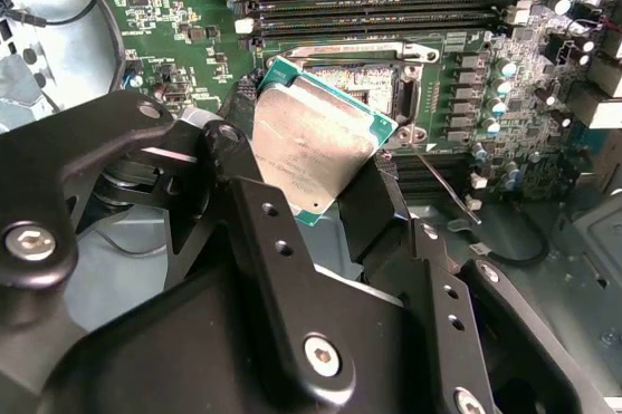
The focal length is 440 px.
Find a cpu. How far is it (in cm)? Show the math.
Location: (306, 150)
Edges: (257, 89), (353, 175)
Span in the image = √((353 - 257)² + (175 - 89)²) = 129 px
Physical span ≈ 4.3 cm
Distance = focal length × physical span / span in the image = 440 × 4.3 / 129 = 14.7 cm
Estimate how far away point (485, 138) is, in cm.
29.7
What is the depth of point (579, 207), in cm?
29.3
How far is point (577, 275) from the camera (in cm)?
26.7
